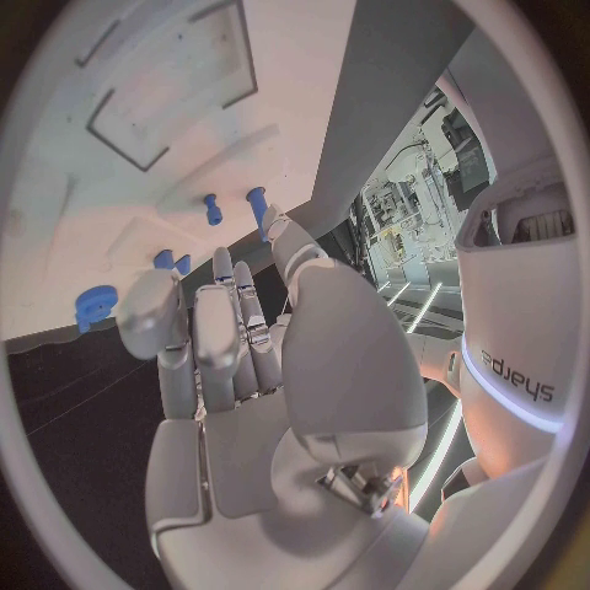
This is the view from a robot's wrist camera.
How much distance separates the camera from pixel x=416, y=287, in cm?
343.6 centimeters from the camera.
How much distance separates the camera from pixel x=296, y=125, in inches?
Maybe 4.5 inches.
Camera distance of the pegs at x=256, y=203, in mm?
It's roughly 165 millimeters from the lens.
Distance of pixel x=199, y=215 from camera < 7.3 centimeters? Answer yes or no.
no
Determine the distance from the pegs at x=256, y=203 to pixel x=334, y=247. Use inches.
approx 23.9 inches
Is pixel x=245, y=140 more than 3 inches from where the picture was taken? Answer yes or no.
yes
